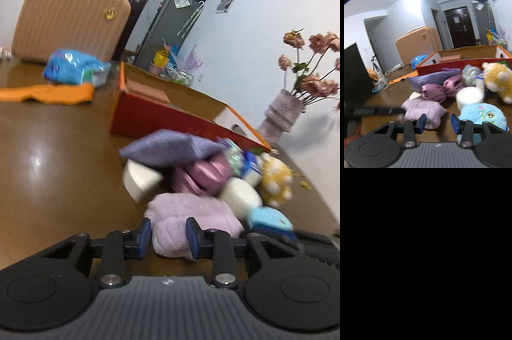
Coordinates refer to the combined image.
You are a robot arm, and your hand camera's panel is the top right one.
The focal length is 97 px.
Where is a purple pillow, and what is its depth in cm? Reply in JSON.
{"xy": [432, 77], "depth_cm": 23.1}
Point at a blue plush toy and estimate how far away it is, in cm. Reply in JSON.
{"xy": [483, 116], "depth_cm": 13.3}
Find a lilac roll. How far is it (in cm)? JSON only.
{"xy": [423, 110], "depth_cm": 18.7}
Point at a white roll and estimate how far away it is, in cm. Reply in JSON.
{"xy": [469, 95], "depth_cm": 18.7}
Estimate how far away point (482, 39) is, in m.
2.345
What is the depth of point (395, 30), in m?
2.538
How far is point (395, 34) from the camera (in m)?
2.648
